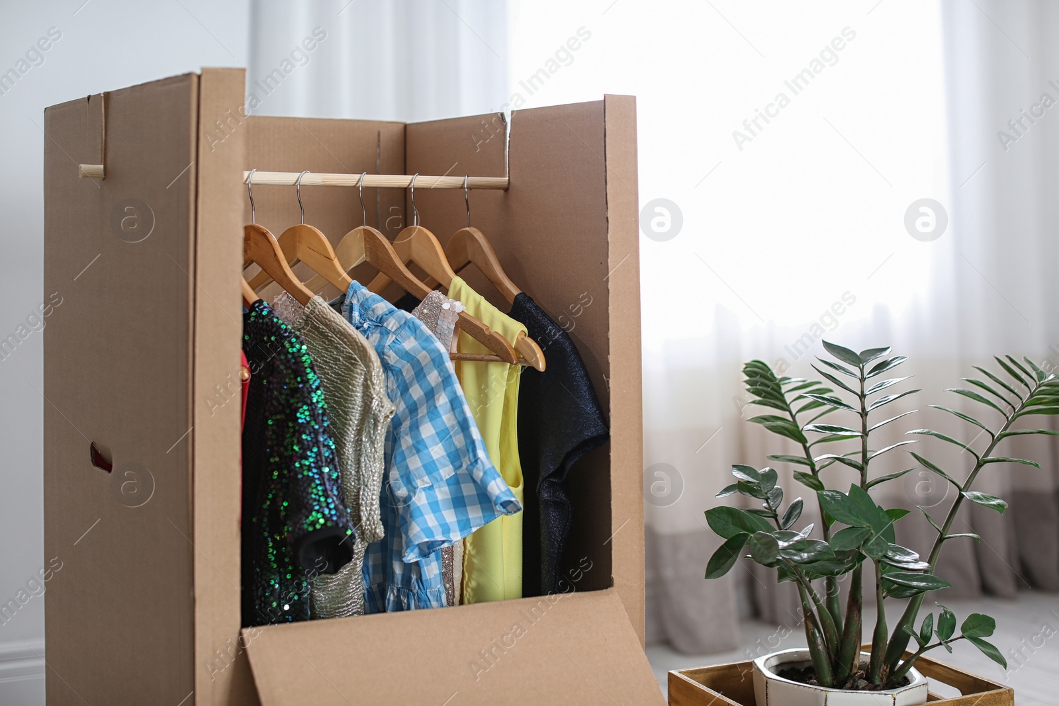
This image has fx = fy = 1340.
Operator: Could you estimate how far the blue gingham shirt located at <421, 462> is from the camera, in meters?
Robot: 1.81 meters
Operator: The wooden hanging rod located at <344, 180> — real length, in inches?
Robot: 25 inches
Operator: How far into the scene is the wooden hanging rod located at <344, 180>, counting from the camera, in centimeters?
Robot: 198 centimeters
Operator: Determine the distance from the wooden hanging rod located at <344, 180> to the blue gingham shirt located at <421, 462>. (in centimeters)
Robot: 46 centimeters
